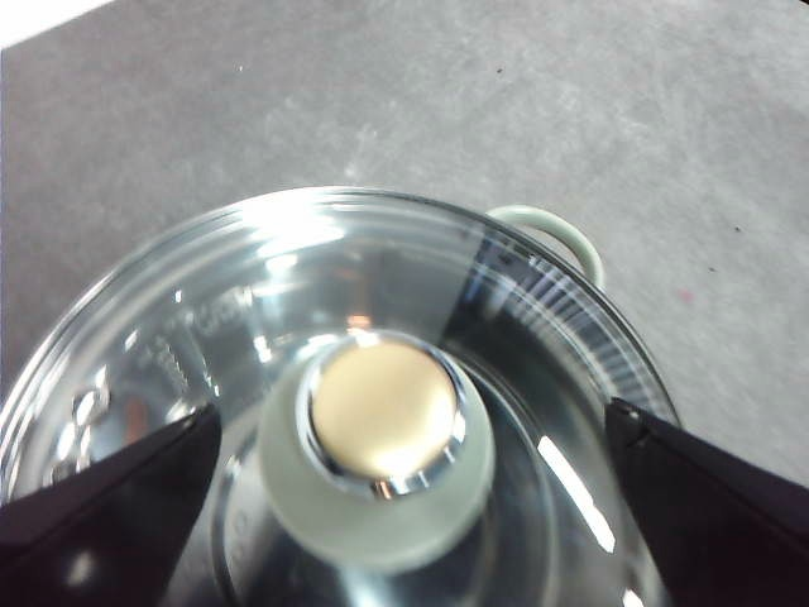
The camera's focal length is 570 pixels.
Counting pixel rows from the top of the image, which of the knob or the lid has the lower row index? the lid
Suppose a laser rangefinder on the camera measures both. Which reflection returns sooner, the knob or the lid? the knob
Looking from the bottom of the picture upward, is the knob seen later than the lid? no
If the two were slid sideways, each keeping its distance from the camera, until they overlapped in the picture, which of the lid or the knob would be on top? the knob
